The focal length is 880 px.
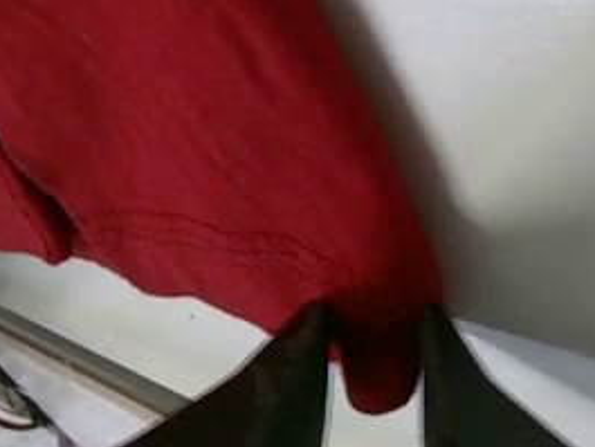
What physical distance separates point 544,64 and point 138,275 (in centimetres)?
12.9

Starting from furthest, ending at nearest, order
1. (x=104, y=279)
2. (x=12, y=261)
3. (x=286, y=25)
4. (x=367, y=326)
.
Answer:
(x=12, y=261) > (x=104, y=279) > (x=367, y=326) > (x=286, y=25)

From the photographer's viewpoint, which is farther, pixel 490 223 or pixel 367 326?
pixel 367 326

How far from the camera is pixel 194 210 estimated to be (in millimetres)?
168

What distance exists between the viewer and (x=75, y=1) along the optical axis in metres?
0.151

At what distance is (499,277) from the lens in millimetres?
134

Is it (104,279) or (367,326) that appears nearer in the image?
(367,326)

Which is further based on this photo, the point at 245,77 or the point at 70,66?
the point at 70,66

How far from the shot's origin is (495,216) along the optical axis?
0.125 m

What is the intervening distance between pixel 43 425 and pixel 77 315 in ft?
0.714

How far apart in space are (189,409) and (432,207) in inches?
2.07

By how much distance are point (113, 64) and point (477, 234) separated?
0.227ft

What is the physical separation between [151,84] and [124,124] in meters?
0.019

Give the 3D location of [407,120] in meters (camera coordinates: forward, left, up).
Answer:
(0.124, -0.016, 0.015)

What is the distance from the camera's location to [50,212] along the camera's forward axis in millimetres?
227

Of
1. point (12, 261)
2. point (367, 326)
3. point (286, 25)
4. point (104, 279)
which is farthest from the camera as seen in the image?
point (12, 261)

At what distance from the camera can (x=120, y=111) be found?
16.5 centimetres

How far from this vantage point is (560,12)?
93 mm

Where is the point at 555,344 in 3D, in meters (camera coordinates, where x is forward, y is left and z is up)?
(0.135, -0.041, -0.019)

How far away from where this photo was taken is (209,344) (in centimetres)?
24.8

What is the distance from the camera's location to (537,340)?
0.138 meters

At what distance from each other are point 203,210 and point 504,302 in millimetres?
59

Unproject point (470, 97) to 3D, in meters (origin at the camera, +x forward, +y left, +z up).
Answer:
(0.112, -0.022, 0.016)
